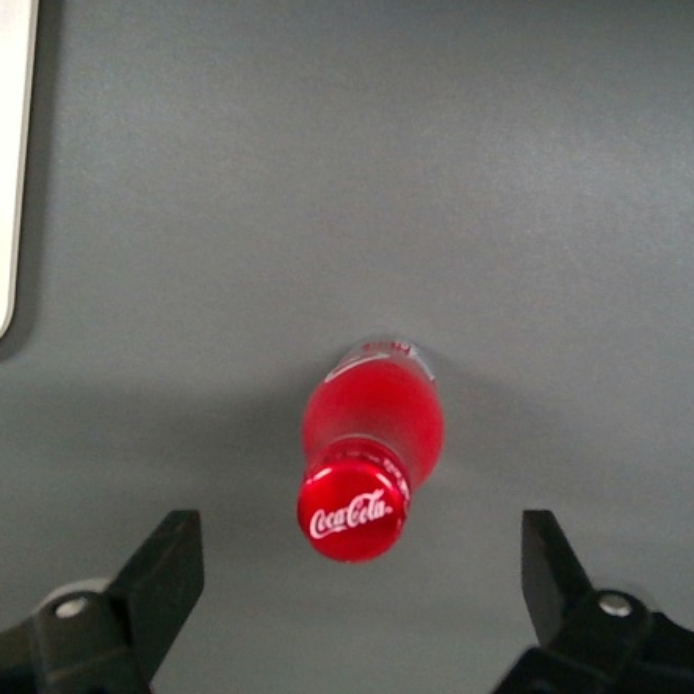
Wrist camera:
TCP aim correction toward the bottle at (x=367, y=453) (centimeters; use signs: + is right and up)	[0.4, 2.1]
